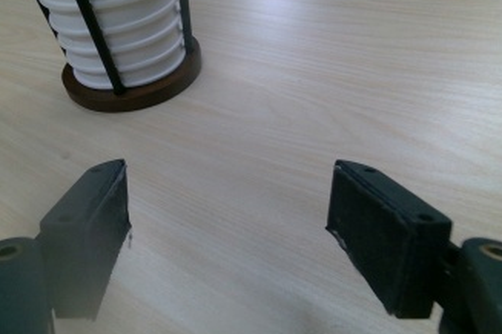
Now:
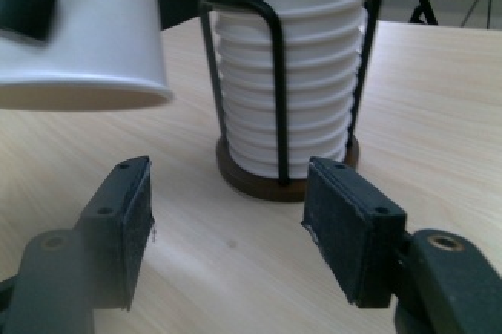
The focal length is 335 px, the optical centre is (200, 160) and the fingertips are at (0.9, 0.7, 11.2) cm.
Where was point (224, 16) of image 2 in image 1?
out of view
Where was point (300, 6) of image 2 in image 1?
out of view
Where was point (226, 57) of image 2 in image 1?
out of view
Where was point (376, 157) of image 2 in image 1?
[218, 60]
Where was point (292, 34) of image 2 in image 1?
out of view
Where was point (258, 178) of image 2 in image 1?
[96, 91]
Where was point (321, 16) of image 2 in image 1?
out of view
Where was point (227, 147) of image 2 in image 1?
[72, 69]
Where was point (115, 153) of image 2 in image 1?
out of view
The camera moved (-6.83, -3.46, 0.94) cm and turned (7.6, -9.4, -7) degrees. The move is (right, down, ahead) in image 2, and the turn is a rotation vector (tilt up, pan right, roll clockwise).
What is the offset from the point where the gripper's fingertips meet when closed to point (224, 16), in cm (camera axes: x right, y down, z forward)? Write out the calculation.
In image 1: out of view, so can't triangulate
Estimated depth ≈ 18.6 cm
Right of the camera = (x - centre x) * depth / focal length = (224 - 200) * 18.6 / 335 = 1.3 cm
Down from the camera = (y - centre y) * depth / focal length = (16 - 160) * 18.6 / 335 = -8.0 cm
Offset = (right, down, depth) - fingertips = (1.3, -8.0, 18.6) - (0.9, 0.7, 11.2) = (0.4, -8.7, 7.4) cm
Between the fingers? no
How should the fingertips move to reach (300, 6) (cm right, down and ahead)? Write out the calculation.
In image 1: out of view, so can't triangulate
Estimated depth ≈ 16.2 cm
Right of the camera = (x - centre x) * depth / focal length = (300 - 200) * 16.2 / 335 = 4.8 cm
Down from the camera = (y - centre y) * depth / focal length = (6 - 160) * 16.2 / 335 = -7.4 cm
Offset = (right, down, depth) - fingertips = (4.8, -7.4, 16.2) - (0.9, 0.7, 11.2) = (3.9, -8.1, 5.0) cm
Between the fingers? no
